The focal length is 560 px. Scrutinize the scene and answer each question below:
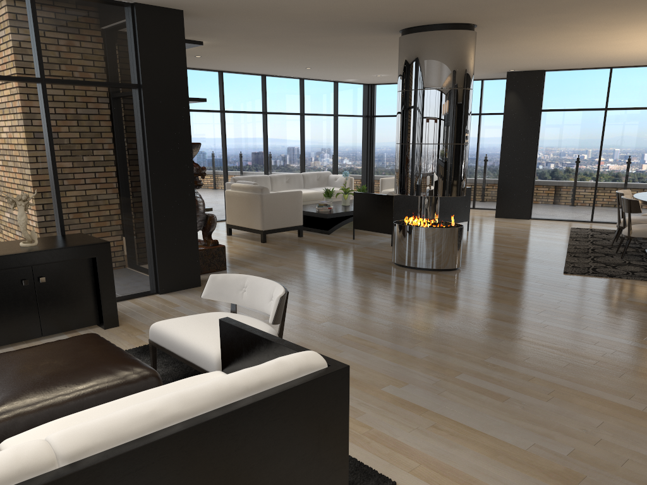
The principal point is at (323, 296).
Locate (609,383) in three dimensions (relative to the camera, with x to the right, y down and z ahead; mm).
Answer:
(1879, 577, 3666)

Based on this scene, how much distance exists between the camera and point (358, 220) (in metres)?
8.67

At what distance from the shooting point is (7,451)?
1412mm

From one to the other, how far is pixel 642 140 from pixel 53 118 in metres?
9.52

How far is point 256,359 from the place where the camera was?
2.44 metres

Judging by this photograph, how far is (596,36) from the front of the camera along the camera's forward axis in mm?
6827

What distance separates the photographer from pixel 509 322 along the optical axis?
4.88m

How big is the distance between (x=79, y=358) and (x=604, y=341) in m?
3.80

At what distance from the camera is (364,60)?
885cm

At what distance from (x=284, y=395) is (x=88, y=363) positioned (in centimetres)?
139

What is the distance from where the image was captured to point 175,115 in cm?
550

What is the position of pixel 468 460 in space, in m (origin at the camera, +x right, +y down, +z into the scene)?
(0.73, 0.83, 2.80)

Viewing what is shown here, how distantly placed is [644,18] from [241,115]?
22.9ft

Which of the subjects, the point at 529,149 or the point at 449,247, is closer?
the point at 449,247

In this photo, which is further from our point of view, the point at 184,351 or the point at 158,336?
the point at 158,336

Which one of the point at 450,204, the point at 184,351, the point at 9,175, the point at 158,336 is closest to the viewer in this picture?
the point at 184,351

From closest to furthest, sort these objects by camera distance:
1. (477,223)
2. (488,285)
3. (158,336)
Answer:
(158,336), (488,285), (477,223)

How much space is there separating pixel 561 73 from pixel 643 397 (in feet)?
27.9

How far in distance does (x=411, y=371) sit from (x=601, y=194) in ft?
27.2

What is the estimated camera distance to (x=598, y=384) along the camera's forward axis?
3.66 metres

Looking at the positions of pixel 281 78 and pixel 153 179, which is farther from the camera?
pixel 281 78

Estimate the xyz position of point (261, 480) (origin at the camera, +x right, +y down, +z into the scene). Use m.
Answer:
(-0.21, 0.62, 1.87)

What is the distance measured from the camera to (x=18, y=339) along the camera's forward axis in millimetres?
4343
